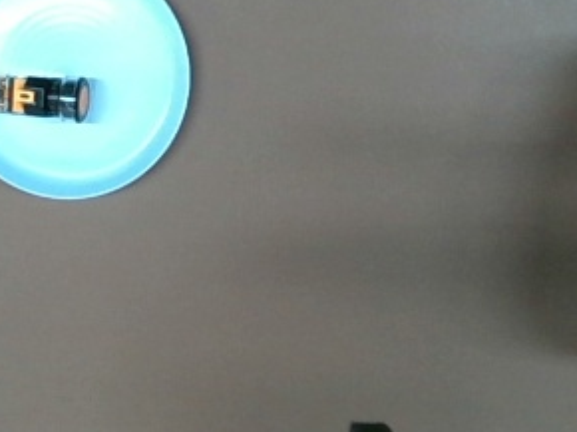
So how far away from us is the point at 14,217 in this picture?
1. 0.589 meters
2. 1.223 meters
1
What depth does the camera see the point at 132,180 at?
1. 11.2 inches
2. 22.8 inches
2
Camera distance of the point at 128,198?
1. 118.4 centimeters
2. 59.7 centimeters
2
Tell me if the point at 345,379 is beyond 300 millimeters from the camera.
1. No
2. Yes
2
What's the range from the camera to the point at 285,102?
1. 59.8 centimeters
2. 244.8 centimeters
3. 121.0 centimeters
1
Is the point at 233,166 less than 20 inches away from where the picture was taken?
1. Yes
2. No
2
